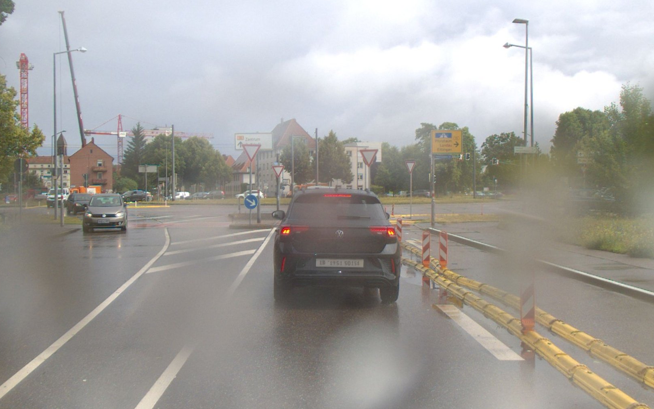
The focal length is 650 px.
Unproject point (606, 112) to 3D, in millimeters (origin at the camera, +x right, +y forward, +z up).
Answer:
(13416, 31312, 4238)

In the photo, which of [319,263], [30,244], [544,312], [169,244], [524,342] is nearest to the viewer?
[524,342]

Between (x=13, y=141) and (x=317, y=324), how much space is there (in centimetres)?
4103

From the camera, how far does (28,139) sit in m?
41.5

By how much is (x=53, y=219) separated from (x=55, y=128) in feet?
17.3

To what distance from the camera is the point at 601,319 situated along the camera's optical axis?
299 inches

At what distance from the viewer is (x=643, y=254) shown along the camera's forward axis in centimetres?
1443

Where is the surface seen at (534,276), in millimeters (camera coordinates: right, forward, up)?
(2213, 6994, -730)

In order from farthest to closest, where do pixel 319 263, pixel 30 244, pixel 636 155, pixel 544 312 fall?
pixel 636 155
pixel 30 244
pixel 319 263
pixel 544 312

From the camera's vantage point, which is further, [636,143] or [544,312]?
[636,143]

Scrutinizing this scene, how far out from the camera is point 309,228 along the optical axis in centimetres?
858

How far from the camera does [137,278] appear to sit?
11844mm

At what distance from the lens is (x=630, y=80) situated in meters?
31.1

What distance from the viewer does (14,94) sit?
139ft

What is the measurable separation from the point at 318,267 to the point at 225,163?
75.6ft

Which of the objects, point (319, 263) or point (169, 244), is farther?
point (169, 244)

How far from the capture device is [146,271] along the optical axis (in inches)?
506

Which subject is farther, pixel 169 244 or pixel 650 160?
pixel 650 160

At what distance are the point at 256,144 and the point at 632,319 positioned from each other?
24.6m

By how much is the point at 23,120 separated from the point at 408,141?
91.8ft

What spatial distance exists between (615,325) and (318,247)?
3.70 metres

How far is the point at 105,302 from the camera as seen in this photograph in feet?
30.2

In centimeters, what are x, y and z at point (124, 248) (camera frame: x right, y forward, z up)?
(-879, 2829, -179)
